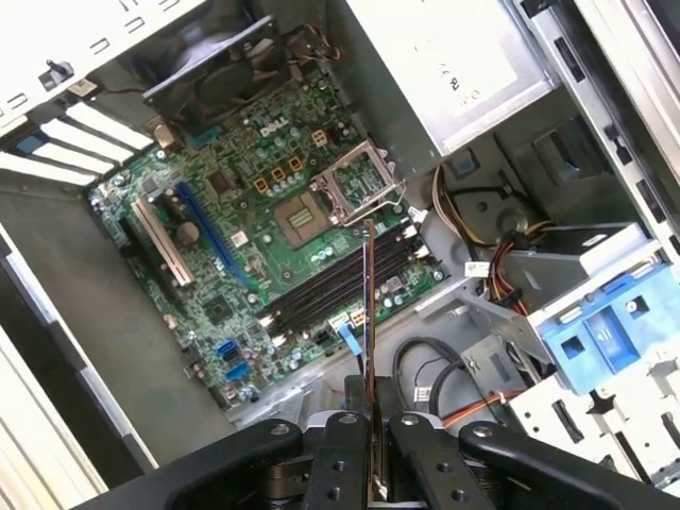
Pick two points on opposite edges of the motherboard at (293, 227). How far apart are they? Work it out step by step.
True span ≈ 24.8 cm
Edges: (156, 305), (393, 171)
Apparent span = √((393 - 156)² + (305 - 171)²) = 272 px
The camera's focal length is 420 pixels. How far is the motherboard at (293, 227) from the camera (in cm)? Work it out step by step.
Depth = focal length × true span / apparent span = 420 × 24.8 / 272 = 38.3 cm
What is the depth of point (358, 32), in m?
0.251
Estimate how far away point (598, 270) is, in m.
0.244
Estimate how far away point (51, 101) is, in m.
0.234
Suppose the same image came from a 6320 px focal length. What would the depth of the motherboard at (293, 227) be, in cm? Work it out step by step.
Depth = focal length × true span / apparent span = 6320 × 24.8 / 272 = 576.2 cm
